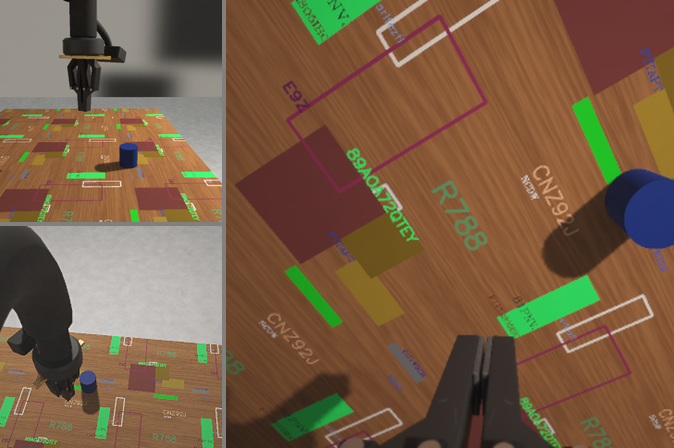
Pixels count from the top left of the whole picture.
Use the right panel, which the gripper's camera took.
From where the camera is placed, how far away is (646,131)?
167mm

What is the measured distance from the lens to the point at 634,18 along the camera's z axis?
0.506 ft

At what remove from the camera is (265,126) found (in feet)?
0.688

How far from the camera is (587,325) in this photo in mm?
207

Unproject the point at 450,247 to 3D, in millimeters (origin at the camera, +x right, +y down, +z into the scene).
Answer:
(2, 15, 209)

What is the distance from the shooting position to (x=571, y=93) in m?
0.170

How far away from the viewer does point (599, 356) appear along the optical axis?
21.1cm

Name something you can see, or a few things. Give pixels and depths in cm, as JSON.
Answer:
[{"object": "cylinder", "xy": [651, 209], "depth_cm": 14.3}]

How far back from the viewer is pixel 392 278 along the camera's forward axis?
224 millimetres

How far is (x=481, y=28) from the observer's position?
171mm

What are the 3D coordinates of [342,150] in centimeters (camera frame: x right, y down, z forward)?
(-5.8, -4.0, 20.5)
